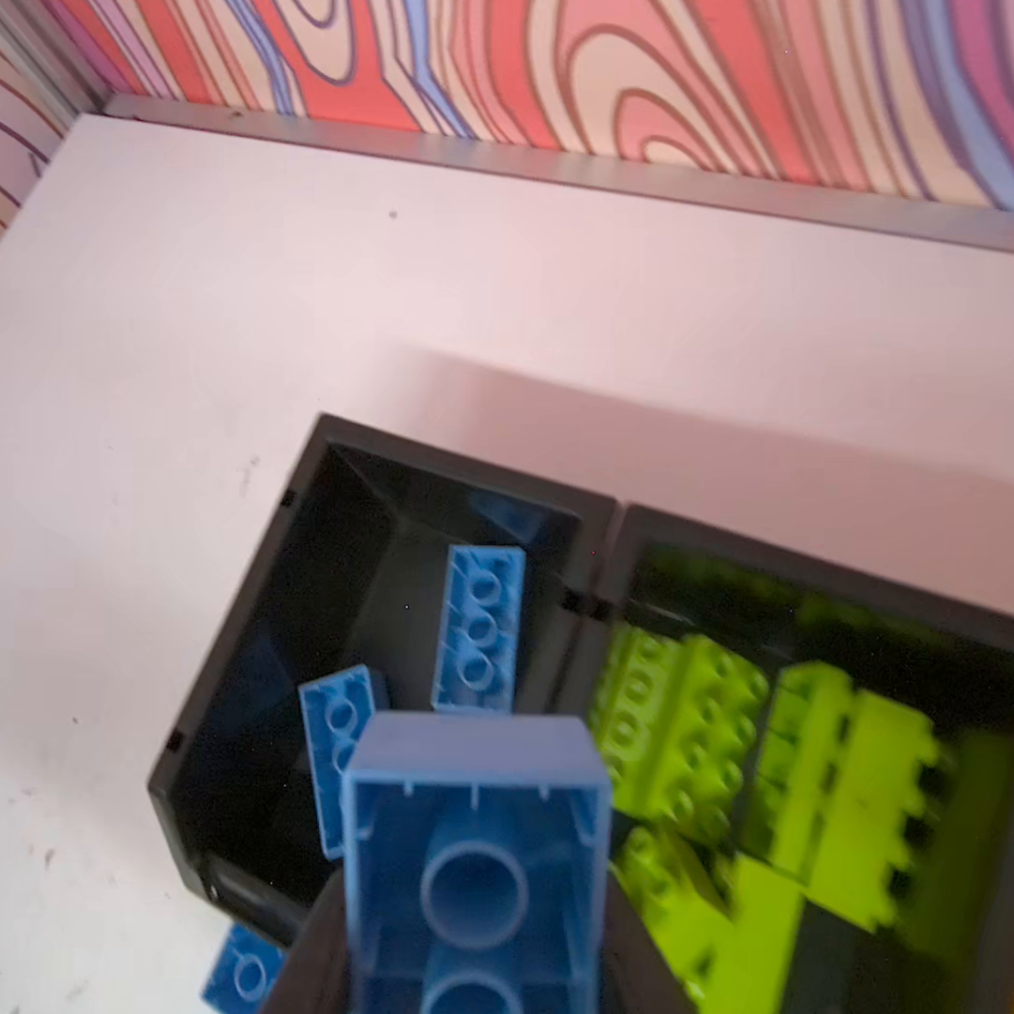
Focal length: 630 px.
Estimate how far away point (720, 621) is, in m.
0.223
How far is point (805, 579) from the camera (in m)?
0.179
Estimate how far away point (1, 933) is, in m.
0.305
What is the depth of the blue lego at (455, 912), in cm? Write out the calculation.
True size ≈ 3.1 cm
Opposite edges: (348, 912), (603, 912)
Apparent size = 603 - 348 = 255 px
Depth = focal length × true size / apparent size = 630 × 3.1 / 255 = 7.7 cm
